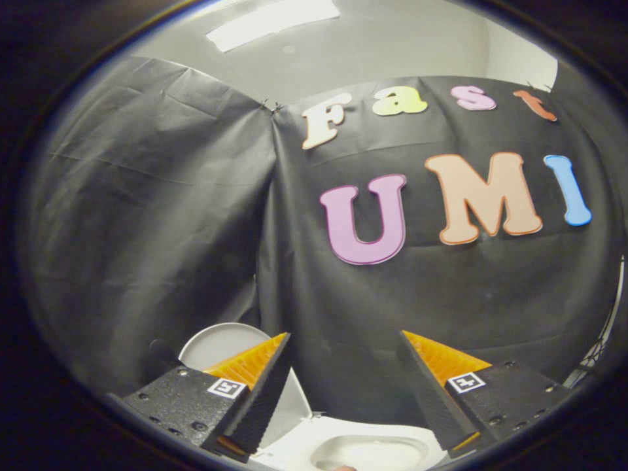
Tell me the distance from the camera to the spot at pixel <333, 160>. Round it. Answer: 0.77 m
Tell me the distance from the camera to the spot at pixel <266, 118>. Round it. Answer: 1.10 m
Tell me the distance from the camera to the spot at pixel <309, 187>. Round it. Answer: 0.80 m
